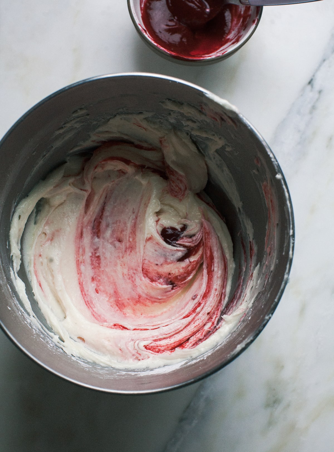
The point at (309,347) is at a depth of 421 mm.
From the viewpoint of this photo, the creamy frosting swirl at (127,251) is 419 mm away.
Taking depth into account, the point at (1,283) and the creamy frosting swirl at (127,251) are 99 mm apart.
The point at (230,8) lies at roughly 406 mm from the camera.
